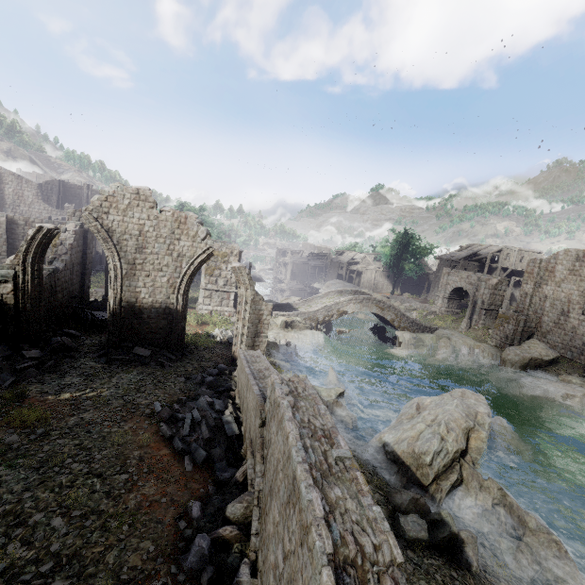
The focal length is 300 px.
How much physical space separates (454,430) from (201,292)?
69.1 feet

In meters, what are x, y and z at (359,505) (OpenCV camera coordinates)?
(0.77, 2.47, 3.47)

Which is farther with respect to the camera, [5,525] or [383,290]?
[383,290]

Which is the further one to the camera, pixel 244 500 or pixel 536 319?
pixel 536 319

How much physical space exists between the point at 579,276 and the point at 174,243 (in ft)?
109

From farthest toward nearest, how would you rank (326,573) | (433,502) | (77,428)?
(433,502)
(77,428)
(326,573)

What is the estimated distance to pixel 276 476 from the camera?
4761 millimetres

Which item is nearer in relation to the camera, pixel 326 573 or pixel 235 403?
pixel 326 573

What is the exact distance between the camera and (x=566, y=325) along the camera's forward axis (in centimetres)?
2710

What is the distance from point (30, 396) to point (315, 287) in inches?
2704

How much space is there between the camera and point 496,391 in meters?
22.7

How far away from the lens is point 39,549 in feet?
16.7

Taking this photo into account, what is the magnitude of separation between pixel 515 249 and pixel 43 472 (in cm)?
5372

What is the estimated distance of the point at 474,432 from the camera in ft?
37.9

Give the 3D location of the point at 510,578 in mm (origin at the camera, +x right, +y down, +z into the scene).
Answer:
(5526, 7258, 7494)

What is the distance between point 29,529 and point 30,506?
611 millimetres

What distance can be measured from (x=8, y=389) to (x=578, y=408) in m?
30.3

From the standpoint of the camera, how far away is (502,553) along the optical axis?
8.32 m

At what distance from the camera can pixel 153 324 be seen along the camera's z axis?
14.6 m

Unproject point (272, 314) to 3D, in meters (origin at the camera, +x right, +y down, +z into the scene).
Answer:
(-2.05, 2.29, 30.52)

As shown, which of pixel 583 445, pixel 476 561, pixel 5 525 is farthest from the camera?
pixel 583 445

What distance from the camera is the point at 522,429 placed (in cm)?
1800

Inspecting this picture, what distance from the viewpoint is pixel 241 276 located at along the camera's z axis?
1529 centimetres
